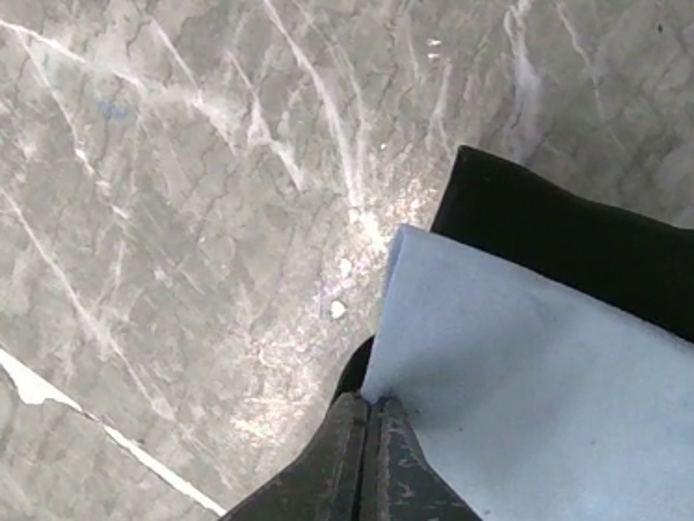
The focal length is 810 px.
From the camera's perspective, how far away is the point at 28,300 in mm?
219

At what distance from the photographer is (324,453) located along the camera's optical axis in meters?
0.11

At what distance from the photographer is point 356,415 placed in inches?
5.09

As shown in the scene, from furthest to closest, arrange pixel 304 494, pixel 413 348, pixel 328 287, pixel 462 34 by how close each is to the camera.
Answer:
1. pixel 328 287
2. pixel 462 34
3. pixel 413 348
4. pixel 304 494

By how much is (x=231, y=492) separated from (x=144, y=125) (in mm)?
99

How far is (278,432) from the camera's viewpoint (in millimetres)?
211

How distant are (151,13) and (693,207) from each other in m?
0.13

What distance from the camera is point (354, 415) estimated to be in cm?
12.9

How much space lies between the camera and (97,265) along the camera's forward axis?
0.21 meters

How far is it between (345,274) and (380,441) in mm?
85

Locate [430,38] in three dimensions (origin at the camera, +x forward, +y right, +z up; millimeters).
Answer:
(180, 19, 49)

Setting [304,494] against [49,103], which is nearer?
[304,494]

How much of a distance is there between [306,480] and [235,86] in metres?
0.12

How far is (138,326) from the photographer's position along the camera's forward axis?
21.3cm

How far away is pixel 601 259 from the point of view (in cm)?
17.8

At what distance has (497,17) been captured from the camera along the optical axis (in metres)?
0.17

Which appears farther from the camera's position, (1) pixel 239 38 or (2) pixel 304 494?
(1) pixel 239 38

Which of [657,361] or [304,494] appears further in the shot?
[657,361]

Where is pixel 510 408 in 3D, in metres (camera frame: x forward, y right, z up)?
(0.158, 0.033, -0.030)

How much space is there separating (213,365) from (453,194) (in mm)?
77

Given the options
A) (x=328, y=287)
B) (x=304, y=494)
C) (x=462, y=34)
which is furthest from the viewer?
(x=328, y=287)

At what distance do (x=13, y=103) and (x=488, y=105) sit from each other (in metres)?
0.12

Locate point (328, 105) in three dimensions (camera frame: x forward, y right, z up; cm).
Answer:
(18.8, -0.4, 3.5)
